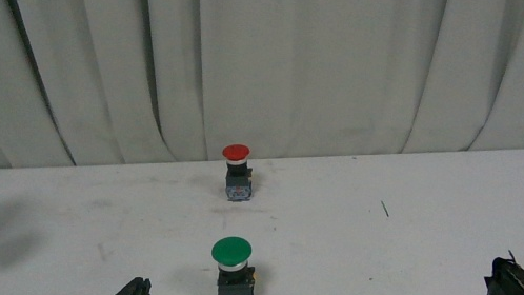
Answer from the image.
Prompt: After rotating the image 180 degrees, would the green button at pixel <230, 251> be shown higher than the red-capped button at pixel <235, 153>? Format: JSON
Response: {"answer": "yes"}

Prompt: Which would a tape measure from the camera show a smaller reading for, the red-capped button at pixel <235, 153> or the green button at pixel <230, 251>? Format: JSON
Response: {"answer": "the green button"}

Prompt: Suppose the photo is turned upside down. Does the green button at pixel <230, 251> end up nearer the bottom than the red-capped button at pixel <235, 153>? Format: JSON
Response: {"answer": "no"}

